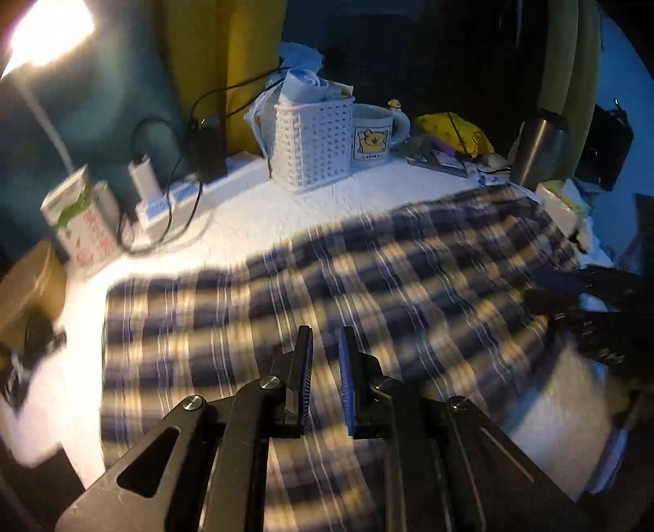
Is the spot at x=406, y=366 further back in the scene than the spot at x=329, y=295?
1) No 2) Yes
1
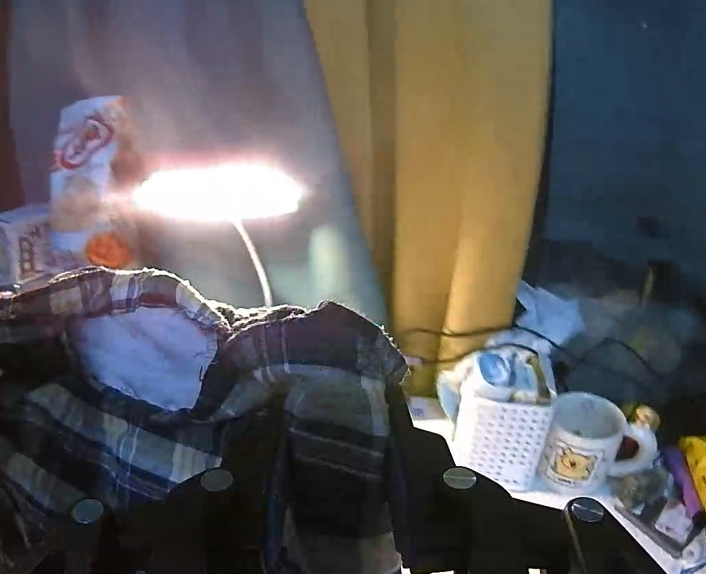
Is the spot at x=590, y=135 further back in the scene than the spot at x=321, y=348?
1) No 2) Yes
2
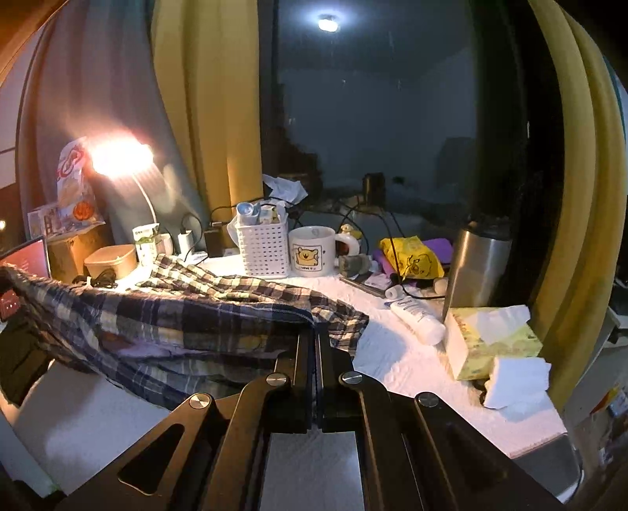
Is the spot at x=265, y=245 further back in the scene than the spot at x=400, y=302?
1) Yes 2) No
1
